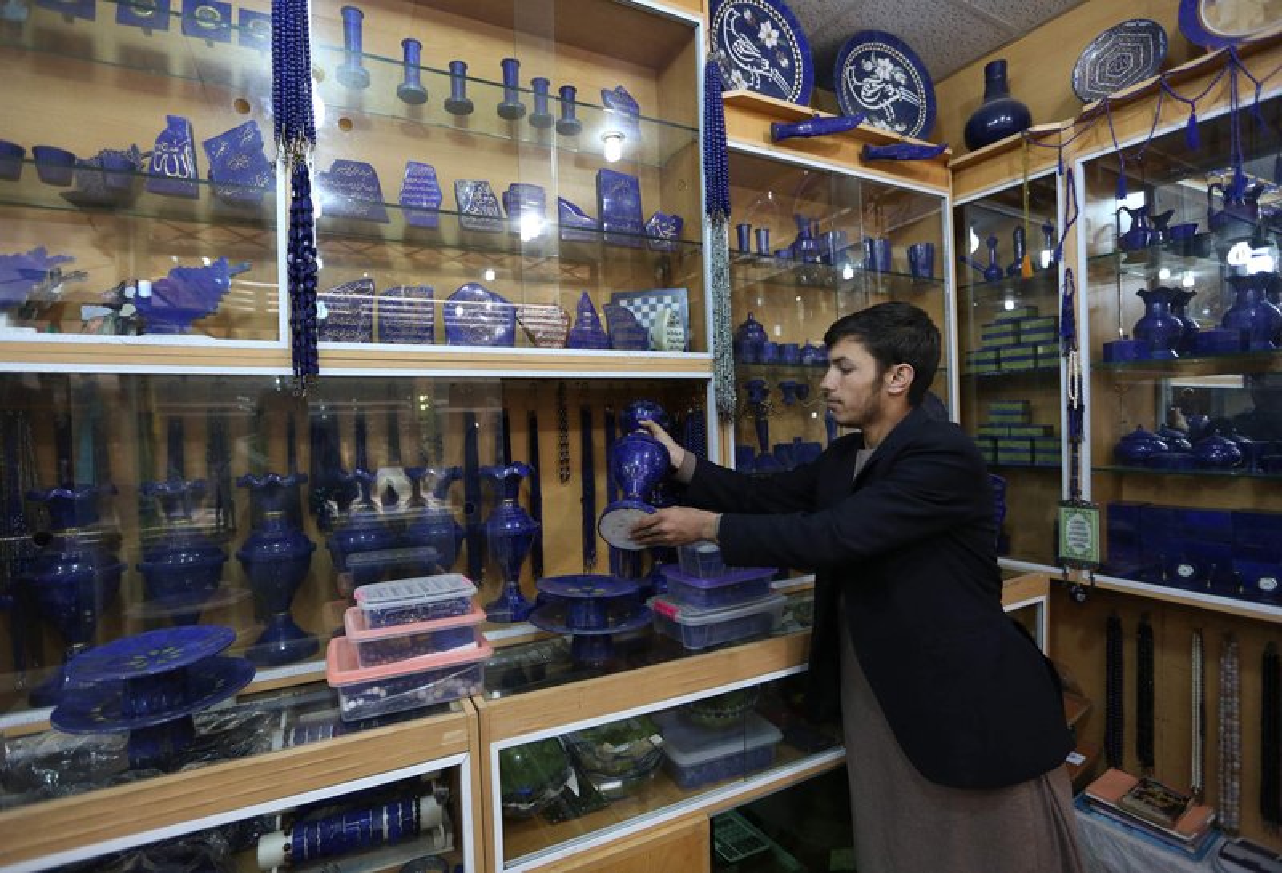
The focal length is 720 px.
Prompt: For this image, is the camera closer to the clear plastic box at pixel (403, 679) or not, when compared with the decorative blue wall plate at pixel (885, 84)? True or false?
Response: true

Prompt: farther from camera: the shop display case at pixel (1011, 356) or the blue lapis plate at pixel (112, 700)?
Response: shop display case

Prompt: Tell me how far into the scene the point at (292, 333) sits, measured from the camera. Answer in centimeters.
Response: 115.7

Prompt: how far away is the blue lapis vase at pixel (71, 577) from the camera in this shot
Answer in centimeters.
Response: 112.0

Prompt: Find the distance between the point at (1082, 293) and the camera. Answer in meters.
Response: 1.842

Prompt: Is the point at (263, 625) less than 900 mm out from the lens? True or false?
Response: false

